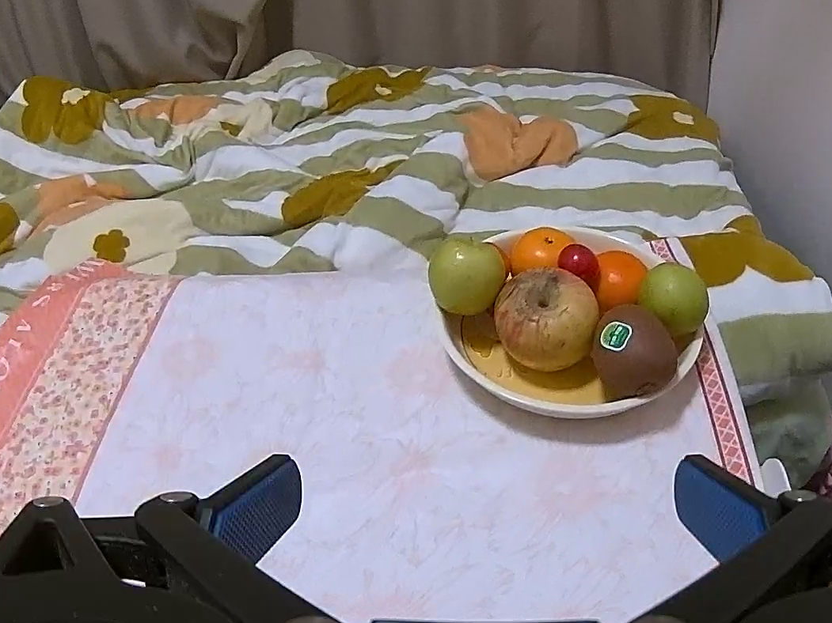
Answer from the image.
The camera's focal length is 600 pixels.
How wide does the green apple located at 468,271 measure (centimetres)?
I'd say 5.3 centimetres.
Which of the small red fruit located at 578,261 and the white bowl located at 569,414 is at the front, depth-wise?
Closer: the white bowl
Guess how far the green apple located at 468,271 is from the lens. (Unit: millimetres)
The depth is 408 millimetres.
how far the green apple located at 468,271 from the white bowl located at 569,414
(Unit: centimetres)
That's roughly 12.0 centimetres.
